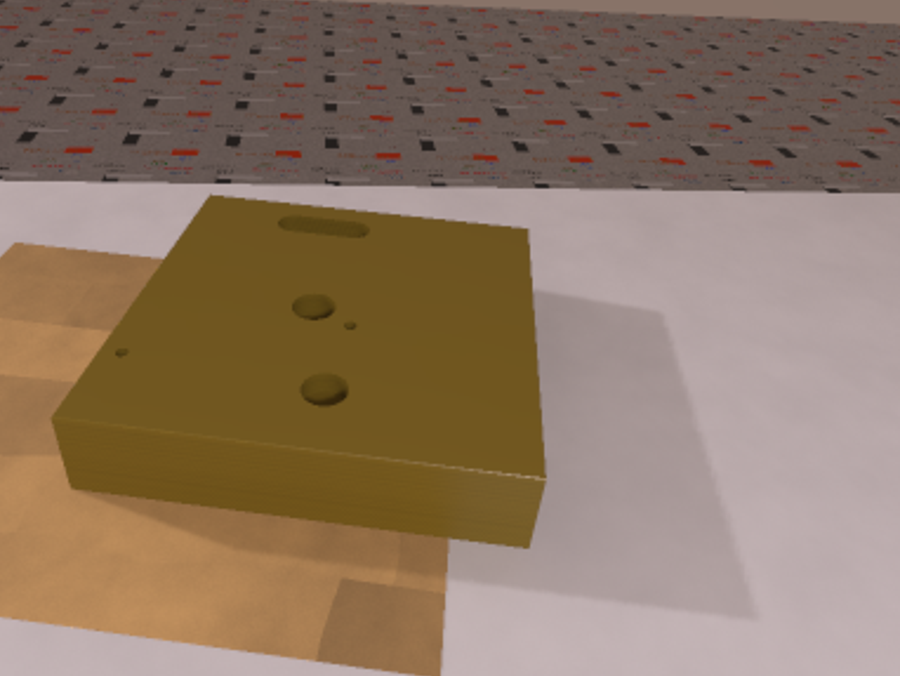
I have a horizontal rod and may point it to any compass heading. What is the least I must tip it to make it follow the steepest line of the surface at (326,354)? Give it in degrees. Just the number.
0

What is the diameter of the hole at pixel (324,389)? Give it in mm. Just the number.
23

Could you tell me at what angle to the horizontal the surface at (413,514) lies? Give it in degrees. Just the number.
90

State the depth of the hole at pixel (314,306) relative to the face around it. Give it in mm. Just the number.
14

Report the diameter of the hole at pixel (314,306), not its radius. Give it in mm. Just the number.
24

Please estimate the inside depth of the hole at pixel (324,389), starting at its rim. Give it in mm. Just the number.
12

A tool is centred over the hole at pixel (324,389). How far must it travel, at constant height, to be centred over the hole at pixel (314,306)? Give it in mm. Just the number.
65

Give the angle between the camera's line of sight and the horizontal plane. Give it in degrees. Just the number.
38

